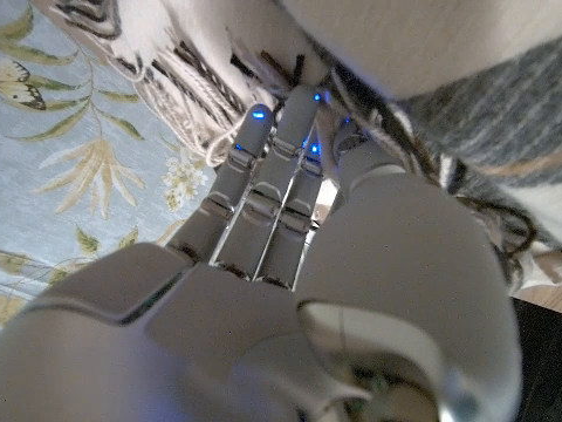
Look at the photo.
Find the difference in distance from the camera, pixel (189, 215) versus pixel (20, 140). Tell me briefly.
6 inches.

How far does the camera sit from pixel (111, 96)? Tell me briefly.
14 inches from the camera.

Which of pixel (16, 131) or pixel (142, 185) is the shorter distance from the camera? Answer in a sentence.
Pixel (16, 131) is in front.

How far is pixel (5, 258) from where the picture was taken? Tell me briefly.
Close to 13 inches.

